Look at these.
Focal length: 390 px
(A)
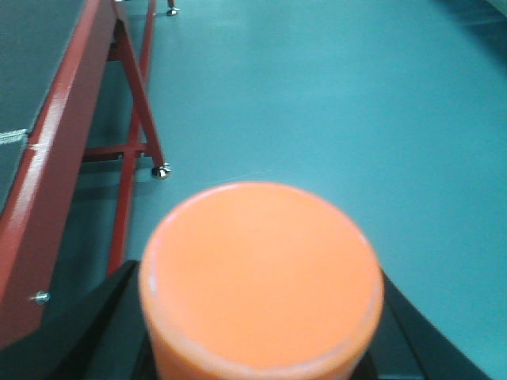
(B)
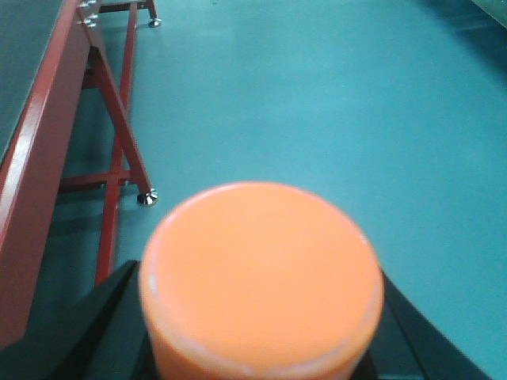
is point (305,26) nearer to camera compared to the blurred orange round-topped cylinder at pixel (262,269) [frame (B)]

No

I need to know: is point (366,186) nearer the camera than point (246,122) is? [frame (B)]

Yes

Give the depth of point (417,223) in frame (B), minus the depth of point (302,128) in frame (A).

-1.2 ft

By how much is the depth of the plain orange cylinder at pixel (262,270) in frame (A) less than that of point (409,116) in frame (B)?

5.1 ft

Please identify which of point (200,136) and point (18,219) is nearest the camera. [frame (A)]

Point (18,219)

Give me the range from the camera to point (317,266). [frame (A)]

0.3 ft

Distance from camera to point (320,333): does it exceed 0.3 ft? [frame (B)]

No

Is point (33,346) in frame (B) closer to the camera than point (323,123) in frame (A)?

Yes

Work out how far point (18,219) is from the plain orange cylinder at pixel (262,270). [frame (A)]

1.6 ft

